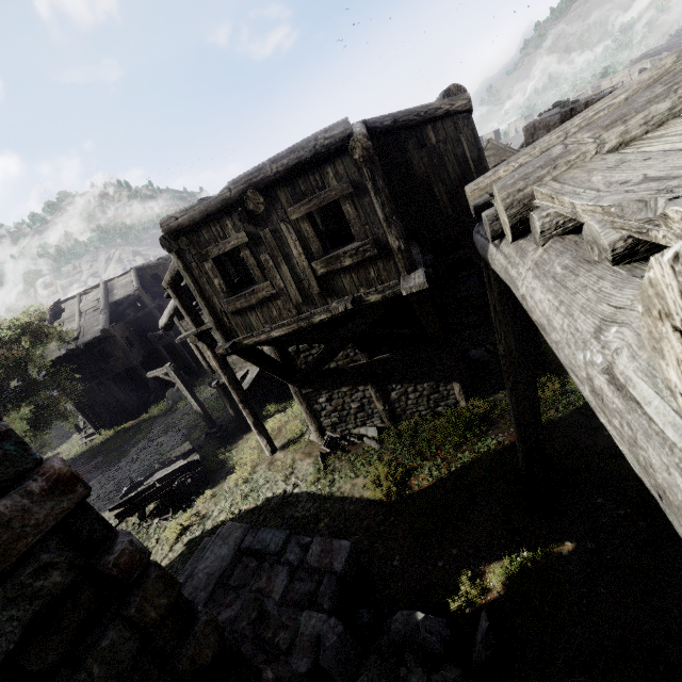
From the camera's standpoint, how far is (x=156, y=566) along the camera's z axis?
3002mm

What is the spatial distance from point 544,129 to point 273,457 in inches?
652

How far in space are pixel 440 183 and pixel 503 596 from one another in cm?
824

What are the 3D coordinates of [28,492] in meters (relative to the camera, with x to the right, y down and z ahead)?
(-2.17, 1.06, 2.37)

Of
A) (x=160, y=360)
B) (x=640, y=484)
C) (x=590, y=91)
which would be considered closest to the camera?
(x=640, y=484)

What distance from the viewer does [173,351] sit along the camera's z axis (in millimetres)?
30016

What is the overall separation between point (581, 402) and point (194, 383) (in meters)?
26.3

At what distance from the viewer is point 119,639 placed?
268 cm

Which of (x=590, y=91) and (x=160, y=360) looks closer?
(x=160, y=360)

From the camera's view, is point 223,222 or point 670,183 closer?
point 670,183

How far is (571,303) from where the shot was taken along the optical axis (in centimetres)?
149

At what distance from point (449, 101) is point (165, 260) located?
27.1m

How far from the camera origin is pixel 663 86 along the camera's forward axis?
2.05 meters

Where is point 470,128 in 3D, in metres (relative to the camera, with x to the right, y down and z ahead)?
(2.90, -4.77, 7.64)

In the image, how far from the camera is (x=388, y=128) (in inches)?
310

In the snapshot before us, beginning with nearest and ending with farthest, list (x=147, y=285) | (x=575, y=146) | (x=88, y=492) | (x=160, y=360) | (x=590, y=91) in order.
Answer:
(x=575, y=146), (x=88, y=492), (x=147, y=285), (x=160, y=360), (x=590, y=91)

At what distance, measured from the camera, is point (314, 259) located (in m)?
7.09

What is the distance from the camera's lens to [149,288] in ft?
92.3

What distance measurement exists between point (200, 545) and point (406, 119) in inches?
465

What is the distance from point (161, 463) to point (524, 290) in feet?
49.9

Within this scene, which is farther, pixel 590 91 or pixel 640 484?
pixel 590 91

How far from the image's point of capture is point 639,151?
1.72 meters

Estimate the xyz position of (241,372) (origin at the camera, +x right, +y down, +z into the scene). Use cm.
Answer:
(-418, 132, 1430)
